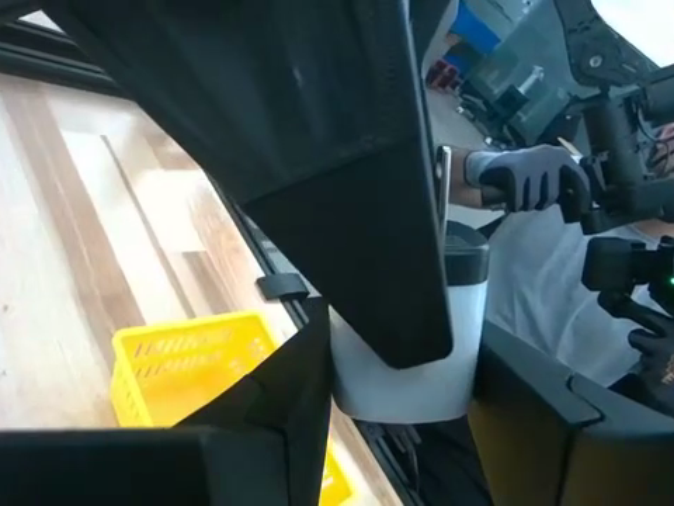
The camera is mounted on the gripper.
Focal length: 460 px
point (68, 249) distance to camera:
0.367 metres
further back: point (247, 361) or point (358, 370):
point (247, 361)
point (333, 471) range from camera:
0.305 metres
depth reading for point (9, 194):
0.369 metres
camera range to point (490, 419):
0.082 metres
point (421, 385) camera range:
0.083 metres
